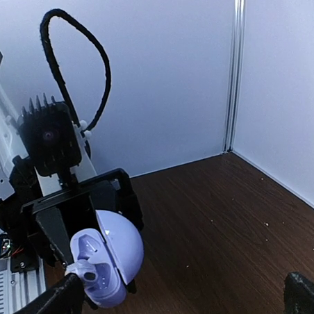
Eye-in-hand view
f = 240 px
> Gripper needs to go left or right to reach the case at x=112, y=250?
left
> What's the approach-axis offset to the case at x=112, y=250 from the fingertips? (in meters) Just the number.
0.02
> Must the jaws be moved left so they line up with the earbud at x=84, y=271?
yes
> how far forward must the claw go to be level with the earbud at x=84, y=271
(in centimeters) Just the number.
1
